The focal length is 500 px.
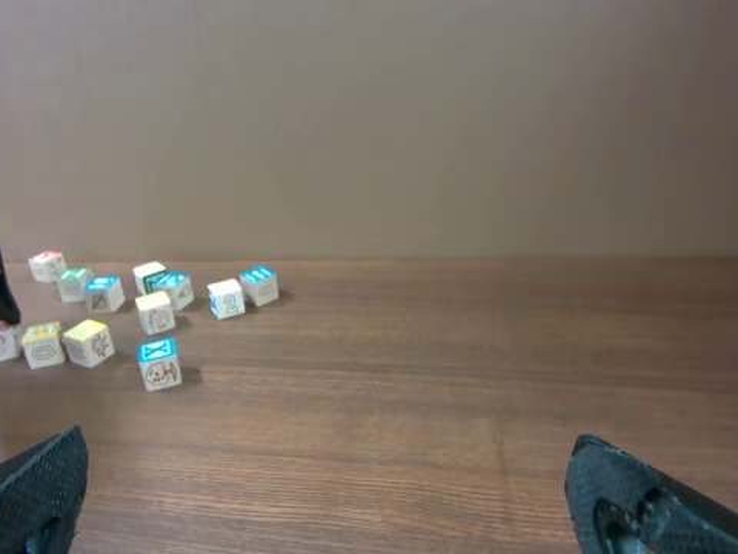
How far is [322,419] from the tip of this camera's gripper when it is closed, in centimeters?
28.9

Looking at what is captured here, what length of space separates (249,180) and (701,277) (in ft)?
1.737

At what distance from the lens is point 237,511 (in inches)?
11.75

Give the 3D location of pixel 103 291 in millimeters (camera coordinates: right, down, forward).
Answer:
(-289, 16, 519)

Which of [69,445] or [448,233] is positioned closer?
[69,445]

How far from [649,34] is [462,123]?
0.656 feet

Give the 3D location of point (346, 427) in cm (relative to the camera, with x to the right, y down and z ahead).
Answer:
(-1.7, 11.0, 36.6)

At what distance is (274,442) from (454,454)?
0.125 m

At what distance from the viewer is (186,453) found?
34.1 centimetres

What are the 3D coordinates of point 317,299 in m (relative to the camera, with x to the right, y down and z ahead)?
(-0.058, 0.025, 0.547)

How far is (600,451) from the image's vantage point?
88 mm

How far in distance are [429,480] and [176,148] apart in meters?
0.482

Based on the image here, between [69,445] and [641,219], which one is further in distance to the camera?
[641,219]

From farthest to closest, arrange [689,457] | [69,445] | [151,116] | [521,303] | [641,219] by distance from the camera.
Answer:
[641,219], [151,116], [521,303], [689,457], [69,445]

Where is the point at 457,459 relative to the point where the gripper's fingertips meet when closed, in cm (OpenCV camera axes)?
(6.6, 8.7, 24.2)

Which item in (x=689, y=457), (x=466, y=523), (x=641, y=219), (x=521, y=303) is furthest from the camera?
(x=641, y=219)

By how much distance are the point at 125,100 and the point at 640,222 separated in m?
0.629

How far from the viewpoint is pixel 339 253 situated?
0.648 m

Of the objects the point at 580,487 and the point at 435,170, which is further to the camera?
the point at 435,170

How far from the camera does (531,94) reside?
556mm

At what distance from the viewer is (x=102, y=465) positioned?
0.329 m

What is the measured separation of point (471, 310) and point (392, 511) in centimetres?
26.0

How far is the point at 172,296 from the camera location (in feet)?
1.695

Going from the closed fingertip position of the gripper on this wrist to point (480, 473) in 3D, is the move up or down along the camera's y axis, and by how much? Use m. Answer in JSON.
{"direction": "down", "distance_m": 0.091}

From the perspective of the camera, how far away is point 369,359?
0.444 meters

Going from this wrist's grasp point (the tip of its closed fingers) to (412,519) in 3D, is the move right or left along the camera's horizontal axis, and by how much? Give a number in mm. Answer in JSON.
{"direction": "right", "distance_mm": 33}

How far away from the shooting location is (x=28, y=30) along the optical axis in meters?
0.536
